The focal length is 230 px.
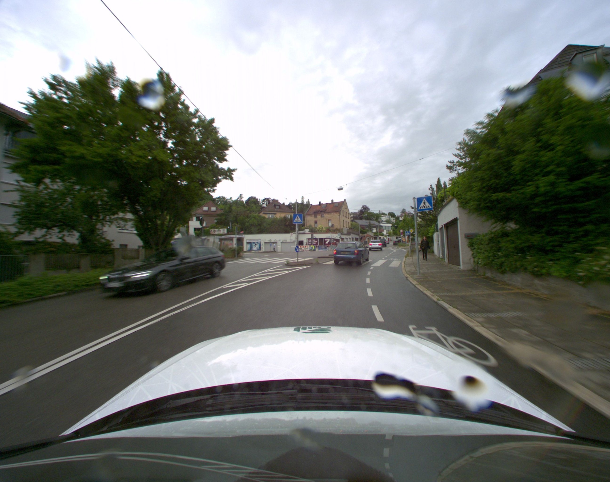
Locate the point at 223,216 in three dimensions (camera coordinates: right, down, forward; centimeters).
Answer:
(-1838, -481, 4906)

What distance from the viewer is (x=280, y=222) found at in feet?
156

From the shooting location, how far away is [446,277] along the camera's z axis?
8.42 meters

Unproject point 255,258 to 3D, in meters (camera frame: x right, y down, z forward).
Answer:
(-4.76, 1.63, 20.15)

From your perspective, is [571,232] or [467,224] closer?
[571,232]

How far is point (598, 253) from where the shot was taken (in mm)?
4187

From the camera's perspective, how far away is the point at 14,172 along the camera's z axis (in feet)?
29.5

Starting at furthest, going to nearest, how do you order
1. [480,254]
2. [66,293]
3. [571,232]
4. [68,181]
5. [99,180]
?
[99,180]
[68,181]
[66,293]
[480,254]
[571,232]

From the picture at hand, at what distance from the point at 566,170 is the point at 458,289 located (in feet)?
11.4

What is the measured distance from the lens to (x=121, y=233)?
23.3 meters

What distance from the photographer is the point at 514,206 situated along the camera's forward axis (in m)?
5.74

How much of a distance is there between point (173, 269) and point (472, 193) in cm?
963

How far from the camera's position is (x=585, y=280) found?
4413mm

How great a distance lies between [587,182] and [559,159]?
2.13ft

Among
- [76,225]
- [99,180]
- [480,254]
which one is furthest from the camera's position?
[76,225]

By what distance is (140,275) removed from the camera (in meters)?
7.35

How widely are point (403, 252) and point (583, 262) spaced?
21.5 metres

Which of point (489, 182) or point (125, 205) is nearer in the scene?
point (489, 182)

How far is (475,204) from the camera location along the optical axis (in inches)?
234

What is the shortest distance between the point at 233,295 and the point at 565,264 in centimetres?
779

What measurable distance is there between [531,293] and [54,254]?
19.4 m

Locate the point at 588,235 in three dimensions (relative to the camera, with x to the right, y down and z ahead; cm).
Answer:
(582, -9, 476)

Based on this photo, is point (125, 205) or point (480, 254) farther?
point (125, 205)
